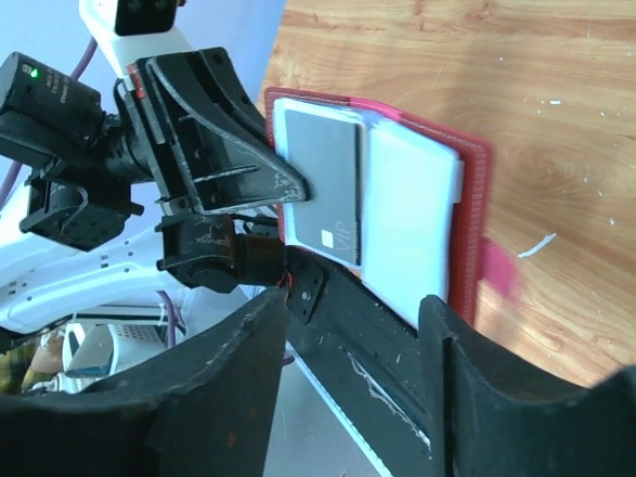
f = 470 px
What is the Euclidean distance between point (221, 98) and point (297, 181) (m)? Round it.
about 0.08 metres

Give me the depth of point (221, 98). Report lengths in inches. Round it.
about 12 inches

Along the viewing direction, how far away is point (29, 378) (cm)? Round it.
about 138 centimetres

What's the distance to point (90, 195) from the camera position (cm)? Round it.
about 38 centimetres

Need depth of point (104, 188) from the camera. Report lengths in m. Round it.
about 0.39 metres

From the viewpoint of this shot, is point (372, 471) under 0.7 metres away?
yes

